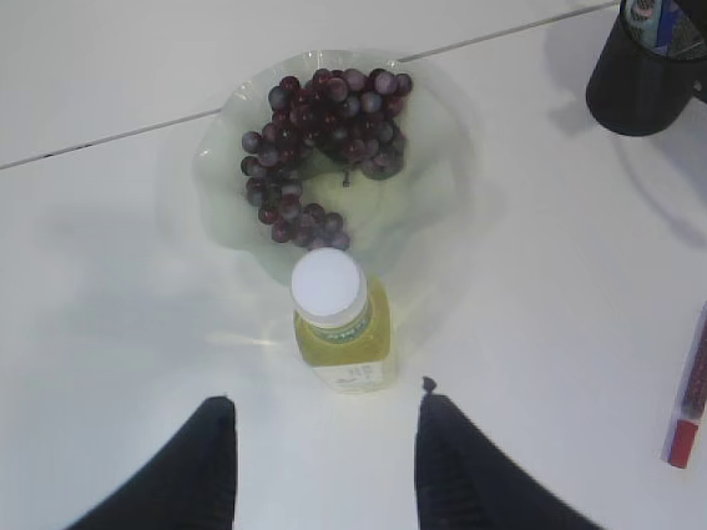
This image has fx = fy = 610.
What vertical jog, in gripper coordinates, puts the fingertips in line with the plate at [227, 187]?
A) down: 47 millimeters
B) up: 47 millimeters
A
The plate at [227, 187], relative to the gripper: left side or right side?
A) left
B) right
A
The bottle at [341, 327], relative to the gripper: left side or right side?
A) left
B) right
B
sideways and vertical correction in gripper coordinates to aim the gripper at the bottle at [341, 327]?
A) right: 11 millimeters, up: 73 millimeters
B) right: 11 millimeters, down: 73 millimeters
B
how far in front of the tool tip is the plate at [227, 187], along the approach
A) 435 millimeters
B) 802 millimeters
A
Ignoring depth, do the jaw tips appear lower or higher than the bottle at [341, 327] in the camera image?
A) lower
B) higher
A
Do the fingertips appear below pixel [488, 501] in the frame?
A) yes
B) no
B
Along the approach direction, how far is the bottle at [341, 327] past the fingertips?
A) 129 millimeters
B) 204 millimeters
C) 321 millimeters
B
